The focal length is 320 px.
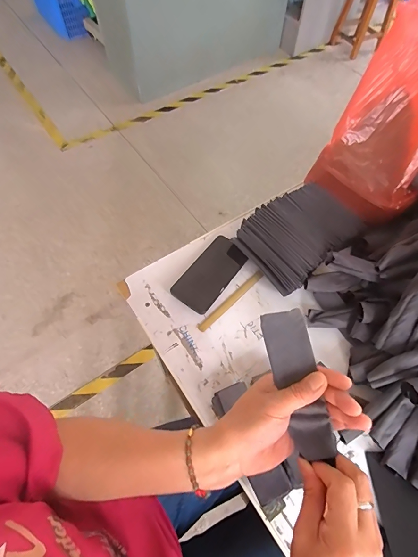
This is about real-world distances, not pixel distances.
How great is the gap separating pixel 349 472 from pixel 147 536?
0.26m

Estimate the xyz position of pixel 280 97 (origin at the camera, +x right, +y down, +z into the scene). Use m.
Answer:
(0.479, -1.208, 2.161)

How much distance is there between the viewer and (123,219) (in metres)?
1.74

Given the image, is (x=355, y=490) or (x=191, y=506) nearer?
(x=355, y=490)

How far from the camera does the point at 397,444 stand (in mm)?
467

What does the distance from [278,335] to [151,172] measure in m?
1.67

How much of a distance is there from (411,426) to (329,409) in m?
0.25

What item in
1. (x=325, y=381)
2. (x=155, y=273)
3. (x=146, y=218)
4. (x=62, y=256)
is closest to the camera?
(x=325, y=381)

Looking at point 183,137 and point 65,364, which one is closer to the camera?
point 65,364

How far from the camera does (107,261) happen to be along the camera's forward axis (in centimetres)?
169.1

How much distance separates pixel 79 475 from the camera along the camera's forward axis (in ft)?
1.06

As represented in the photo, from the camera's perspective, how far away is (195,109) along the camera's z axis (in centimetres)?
201.5

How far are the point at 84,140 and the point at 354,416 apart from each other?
6.985 ft

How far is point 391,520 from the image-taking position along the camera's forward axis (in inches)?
17.50

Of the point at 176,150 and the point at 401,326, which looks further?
the point at 176,150

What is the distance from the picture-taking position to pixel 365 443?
0.49 m

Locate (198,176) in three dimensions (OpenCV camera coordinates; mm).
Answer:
(-58, -583, 1859)

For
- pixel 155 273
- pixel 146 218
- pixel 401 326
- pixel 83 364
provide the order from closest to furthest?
pixel 401 326 < pixel 155 273 < pixel 83 364 < pixel 146 218

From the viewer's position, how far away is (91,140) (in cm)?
196.4

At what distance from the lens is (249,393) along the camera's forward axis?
326 mm

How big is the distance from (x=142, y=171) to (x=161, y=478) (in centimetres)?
173.0

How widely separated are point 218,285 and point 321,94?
7.115 ft

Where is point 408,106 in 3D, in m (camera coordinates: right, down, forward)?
(0.340, -0.293, 0.553)
